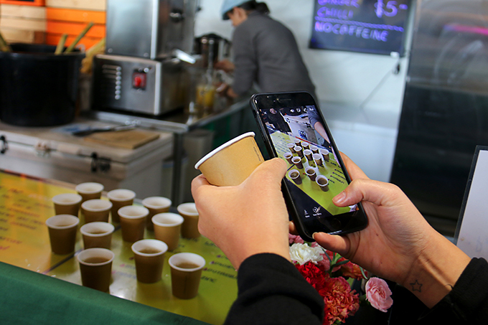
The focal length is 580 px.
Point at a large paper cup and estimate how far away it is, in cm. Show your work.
Position in the image: (231, 161)
Opposite edges: (204, 176), (257, 147)
Apparent size = √((257 − 204)² + (176 − 147)²) = 60 px
Real size ≈ 5.3 cm
Distance from the camera = focal length × real size ÷ apparent size = 580 × 5.3 ÷ 60 = 51.2 cm
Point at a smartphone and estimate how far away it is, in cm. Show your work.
Position in the image: (311, 165)
Opposite edges: (275, 93), (338, 234)
Apparent size = √((338 − 275)² + (234 − 93)²) = 154 px
Real size ≈ 15.2 cm
Distance from the camera = focal length × real size ÷ apparent size = 580 × 15.2 ÷ 154 = 57.2 cm
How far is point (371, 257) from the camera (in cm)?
58.6
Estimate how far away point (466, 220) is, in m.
0.55
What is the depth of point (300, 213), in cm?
55.4
